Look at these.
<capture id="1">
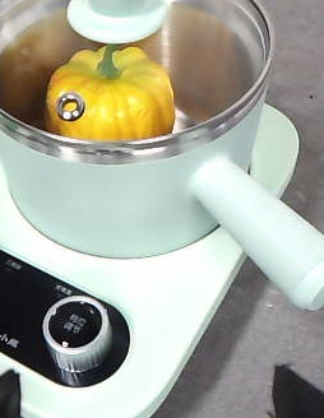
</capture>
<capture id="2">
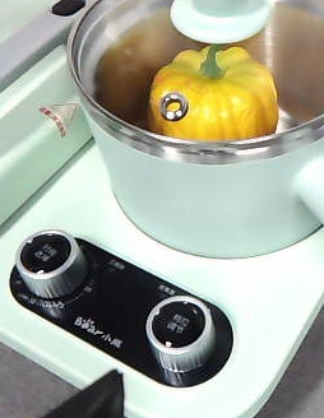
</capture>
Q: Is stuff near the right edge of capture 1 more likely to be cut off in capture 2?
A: Yes
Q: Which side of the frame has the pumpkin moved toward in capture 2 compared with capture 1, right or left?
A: Right
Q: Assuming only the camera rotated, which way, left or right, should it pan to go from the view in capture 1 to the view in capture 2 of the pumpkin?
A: Left
